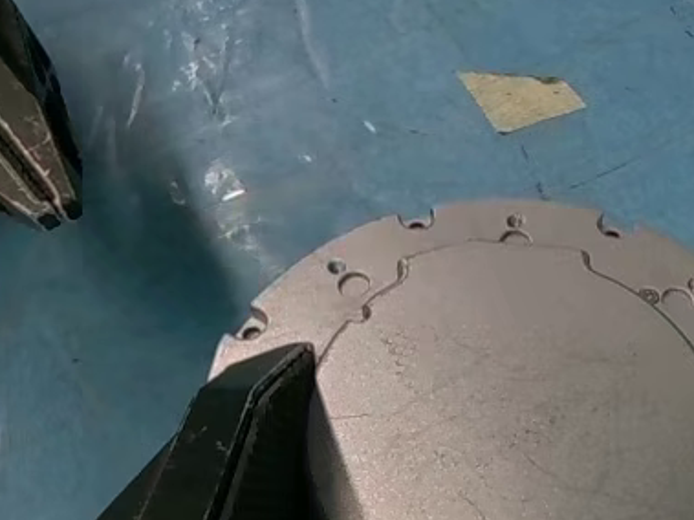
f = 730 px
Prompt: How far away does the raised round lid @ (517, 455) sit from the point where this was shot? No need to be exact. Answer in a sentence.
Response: From the lens, the raised round lid @ (517, 455) is about 86 mm away.

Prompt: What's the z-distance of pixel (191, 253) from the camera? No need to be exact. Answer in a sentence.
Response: The distance from the camera to pixel (191, 253) is 191 mm.

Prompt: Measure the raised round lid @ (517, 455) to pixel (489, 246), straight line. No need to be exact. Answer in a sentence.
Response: The distance of the raised round lid @ (517, 455) from pixel (489, 246) is about 34 mm.

